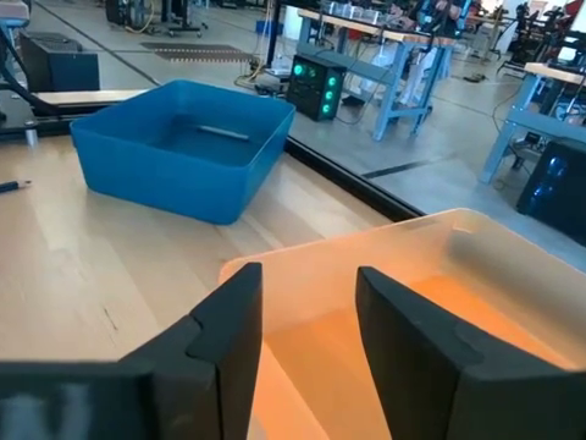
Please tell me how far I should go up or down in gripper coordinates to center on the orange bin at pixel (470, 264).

Down by 11.5 cm.

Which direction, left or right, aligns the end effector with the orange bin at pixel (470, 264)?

Right.

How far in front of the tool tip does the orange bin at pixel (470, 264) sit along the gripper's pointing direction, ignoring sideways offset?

Approximately 23.4 cm.

